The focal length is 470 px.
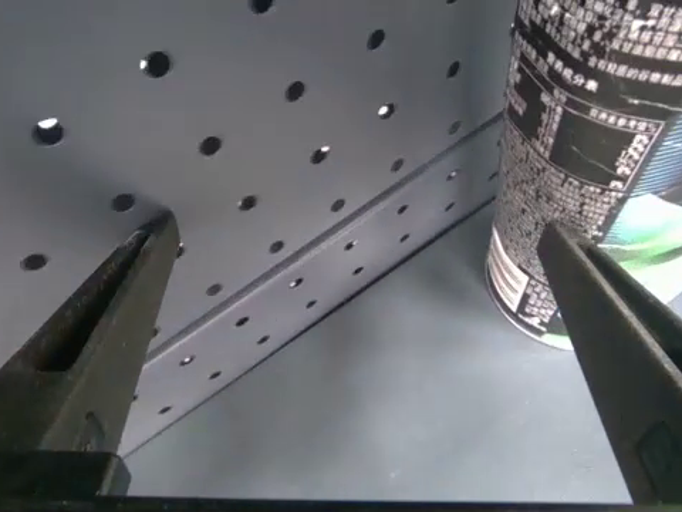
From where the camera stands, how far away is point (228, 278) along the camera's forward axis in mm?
149

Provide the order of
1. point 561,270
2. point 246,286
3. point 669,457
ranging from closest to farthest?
1. point 669,457
2. point 561,270
3. point 246,286

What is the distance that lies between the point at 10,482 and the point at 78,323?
0.032 meters

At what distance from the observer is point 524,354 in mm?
194

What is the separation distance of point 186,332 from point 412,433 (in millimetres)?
97

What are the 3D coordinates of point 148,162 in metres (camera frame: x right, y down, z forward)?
(-0.041, -0.020, 0.099)

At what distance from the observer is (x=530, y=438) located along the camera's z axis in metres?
0.179

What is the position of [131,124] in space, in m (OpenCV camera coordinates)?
(-0.041, -0.026, 0.091)

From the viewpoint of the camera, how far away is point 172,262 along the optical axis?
0.120m

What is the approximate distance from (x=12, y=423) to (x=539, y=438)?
0.569 ft

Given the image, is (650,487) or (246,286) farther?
(246,286)

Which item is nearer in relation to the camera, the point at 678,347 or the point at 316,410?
the point at 678,347

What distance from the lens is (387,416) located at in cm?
18.9

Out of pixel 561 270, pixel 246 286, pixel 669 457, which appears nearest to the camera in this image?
pixel 669 457

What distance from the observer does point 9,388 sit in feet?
0.232

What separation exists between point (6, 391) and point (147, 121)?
55 millimetres

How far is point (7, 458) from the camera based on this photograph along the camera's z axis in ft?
0.202

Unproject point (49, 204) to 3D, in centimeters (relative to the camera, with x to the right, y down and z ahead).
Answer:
(-6.0, -1.1, 9.3)

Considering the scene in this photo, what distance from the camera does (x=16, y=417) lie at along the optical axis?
67mm

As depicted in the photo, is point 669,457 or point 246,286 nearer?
point 669,457

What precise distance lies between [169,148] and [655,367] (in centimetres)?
10.3

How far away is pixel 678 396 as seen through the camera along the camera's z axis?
0.077 meters
